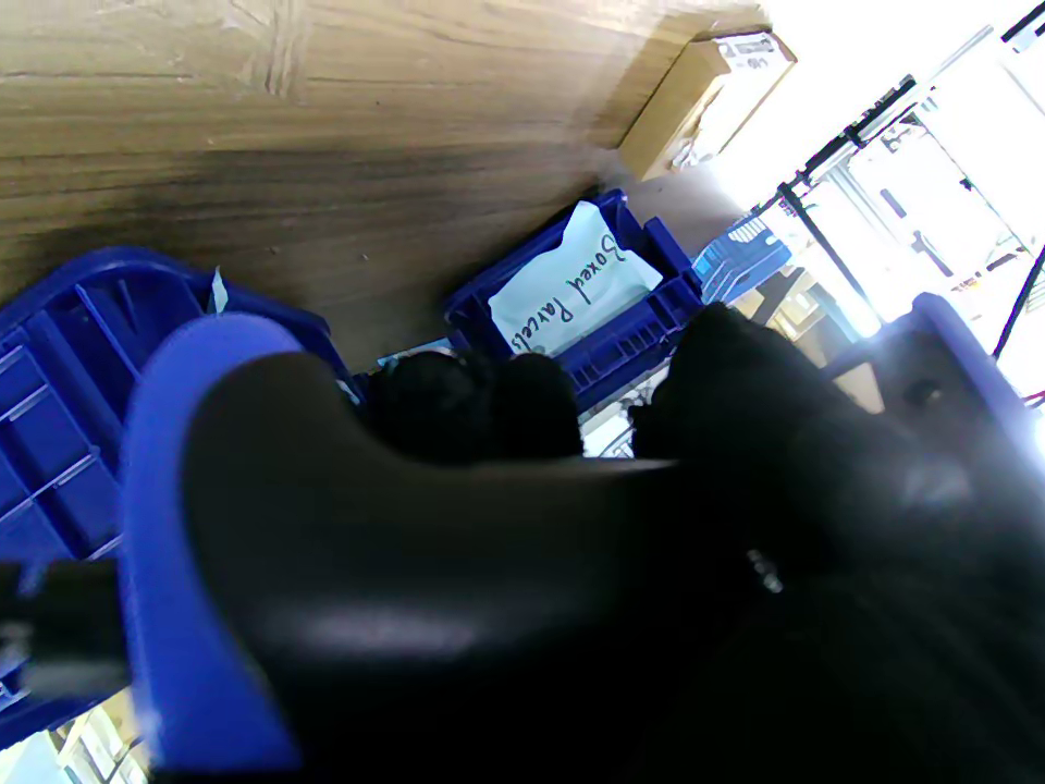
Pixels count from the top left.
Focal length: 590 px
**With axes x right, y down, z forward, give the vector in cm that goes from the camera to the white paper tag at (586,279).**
(6.0, -9.0, 50.9)

